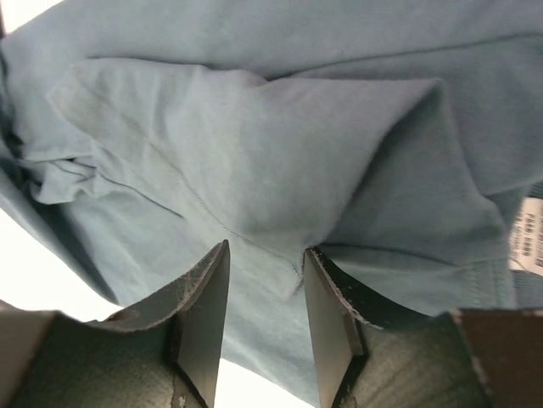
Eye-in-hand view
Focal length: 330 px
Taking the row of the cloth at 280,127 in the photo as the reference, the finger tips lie below it.
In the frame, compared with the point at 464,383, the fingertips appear higher.
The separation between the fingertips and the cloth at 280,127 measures 5.5 centimetres.
